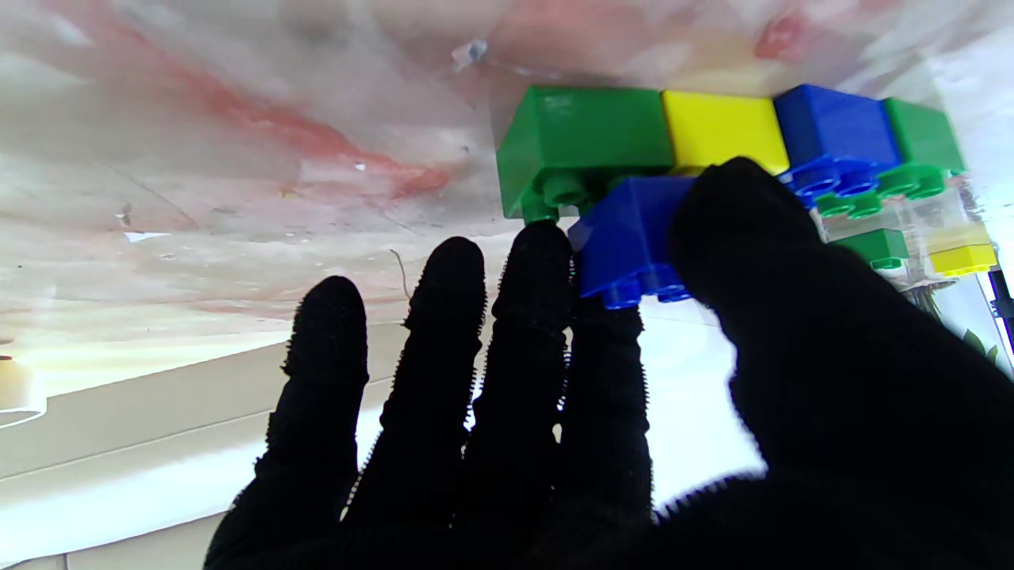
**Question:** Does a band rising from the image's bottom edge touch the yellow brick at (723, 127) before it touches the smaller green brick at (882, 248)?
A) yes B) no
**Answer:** B

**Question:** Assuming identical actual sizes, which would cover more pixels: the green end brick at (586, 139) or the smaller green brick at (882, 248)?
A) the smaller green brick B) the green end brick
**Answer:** B

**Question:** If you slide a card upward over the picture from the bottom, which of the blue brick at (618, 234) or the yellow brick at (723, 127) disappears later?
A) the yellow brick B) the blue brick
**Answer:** A

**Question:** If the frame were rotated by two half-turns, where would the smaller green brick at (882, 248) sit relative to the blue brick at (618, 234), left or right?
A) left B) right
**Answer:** B

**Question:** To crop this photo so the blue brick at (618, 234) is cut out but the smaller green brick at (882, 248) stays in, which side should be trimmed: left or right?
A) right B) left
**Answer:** B

